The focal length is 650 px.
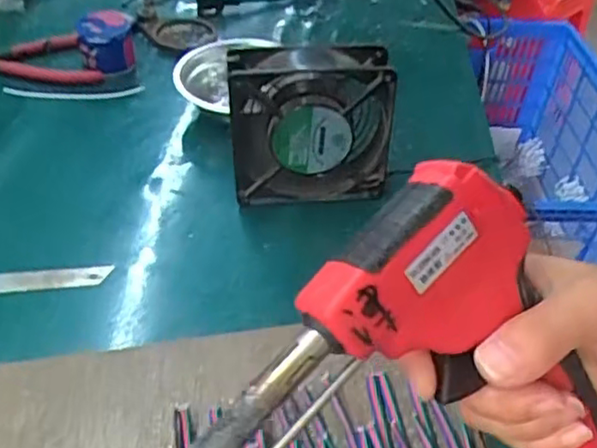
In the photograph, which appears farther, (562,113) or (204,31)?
(562,113)

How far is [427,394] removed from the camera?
0.254 metres

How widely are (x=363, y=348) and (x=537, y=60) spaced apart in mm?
1379

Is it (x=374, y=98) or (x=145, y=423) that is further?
(x=374, y=98)

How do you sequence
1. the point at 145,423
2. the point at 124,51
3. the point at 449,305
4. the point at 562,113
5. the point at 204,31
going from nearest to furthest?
the point at 449,305 → the point at 145,423 → the point at 124,51 → the point at 204,31 → the point at 562,113

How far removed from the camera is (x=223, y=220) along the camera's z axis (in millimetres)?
516

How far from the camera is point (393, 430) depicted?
341 millimetres

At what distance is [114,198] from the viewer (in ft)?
1.856

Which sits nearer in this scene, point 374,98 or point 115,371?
point 115,371

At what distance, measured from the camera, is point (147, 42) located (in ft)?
2.342

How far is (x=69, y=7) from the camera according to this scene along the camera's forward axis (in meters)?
0.782

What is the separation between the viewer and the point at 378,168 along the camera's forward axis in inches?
20.35

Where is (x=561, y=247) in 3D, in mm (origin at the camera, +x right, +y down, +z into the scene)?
(429, 38, 1046)

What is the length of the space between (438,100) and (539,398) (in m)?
0.687

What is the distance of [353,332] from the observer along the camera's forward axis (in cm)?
22.2

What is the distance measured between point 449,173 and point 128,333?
0.281 meters

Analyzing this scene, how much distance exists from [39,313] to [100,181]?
0.185 metres

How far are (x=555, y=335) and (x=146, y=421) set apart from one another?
0.722 feet

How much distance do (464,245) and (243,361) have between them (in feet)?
0.590

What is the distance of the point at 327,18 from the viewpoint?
775 millimetres

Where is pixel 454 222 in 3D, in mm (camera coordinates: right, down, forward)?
(56, 0, 233)

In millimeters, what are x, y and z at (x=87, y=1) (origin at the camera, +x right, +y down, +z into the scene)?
(-242, -256, 766)

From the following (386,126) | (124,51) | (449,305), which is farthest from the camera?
(124,51)
